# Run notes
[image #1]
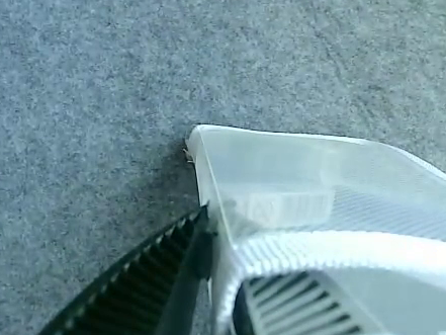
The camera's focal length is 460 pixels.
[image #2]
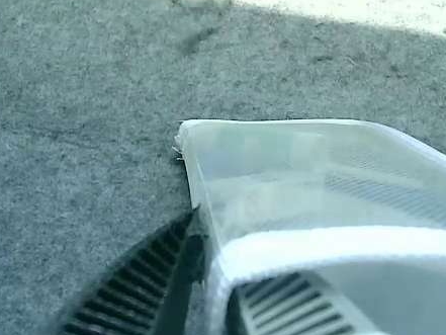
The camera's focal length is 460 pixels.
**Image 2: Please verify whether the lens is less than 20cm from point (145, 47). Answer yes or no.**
no

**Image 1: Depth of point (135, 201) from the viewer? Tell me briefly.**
The camera sees point (135, 201) at a depth of 29.0cm.

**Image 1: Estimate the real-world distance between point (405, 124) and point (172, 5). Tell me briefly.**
In the real scene, point (405, 124) and point (172, 5) are separated by 19.0cm, point to point.

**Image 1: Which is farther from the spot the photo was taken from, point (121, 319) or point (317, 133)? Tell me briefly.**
Of the two, point (121, 319) and point (317, 133), the farther is point (317, 133).

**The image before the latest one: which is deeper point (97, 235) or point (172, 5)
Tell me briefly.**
Of point (97, 235) and point (172, 5), the one farther from the camera is point (172, 5).

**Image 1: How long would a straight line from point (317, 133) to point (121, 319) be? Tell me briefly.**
The Euclidean distance from point (317, 133) to point (121, 319) measures 24.5cm.

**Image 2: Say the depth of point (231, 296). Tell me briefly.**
From where the picture was taken, point (231, 296) is about 10.3cm away.

